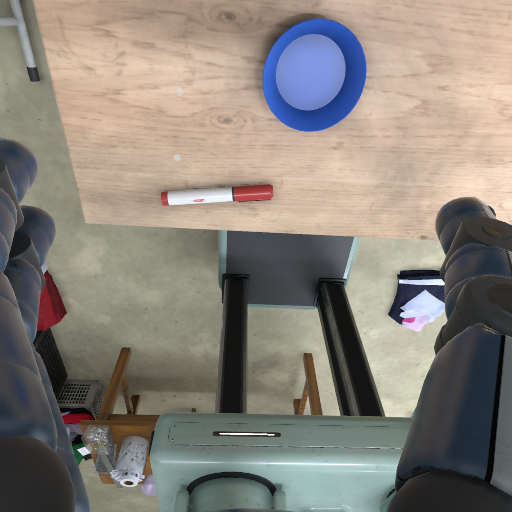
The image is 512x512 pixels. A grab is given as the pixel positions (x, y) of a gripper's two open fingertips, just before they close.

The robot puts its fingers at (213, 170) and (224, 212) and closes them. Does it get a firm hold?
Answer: Yes

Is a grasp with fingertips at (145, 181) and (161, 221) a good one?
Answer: No

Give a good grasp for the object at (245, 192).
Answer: [[216, 178], [219, 206]]

